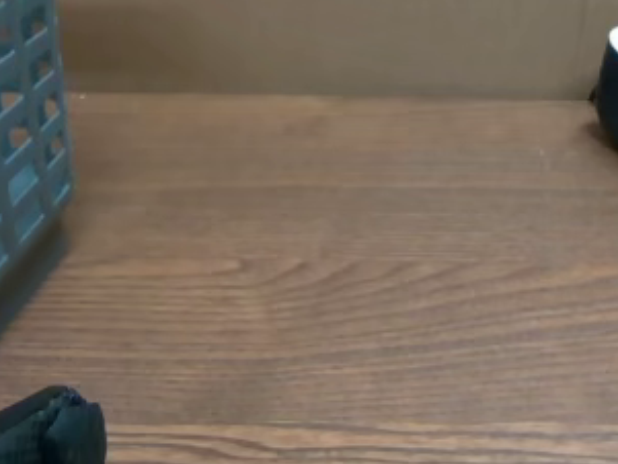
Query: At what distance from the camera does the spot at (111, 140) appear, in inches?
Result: The camera is separated from the spot at (111, 140) by 22.0 in.
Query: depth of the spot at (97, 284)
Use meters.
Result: The spot at (97, 284) has a depth from the camera of 0.403 m.
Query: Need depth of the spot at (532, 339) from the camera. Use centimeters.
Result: The estimated depth of the spot at (532, 339) from the camera is 33.8 cm.
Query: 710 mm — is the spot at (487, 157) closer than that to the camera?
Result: yep
